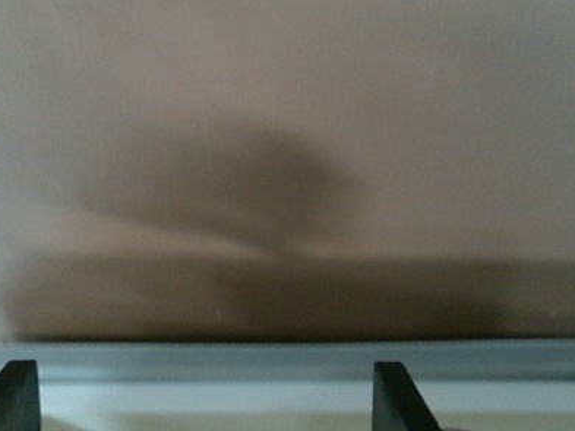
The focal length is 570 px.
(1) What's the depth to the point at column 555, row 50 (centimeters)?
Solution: 15.6
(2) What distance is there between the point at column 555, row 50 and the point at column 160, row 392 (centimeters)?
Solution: 17.4
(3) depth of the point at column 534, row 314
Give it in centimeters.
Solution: 22.0
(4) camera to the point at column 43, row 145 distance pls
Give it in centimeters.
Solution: 17.2
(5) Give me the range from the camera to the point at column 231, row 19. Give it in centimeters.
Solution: 14.8
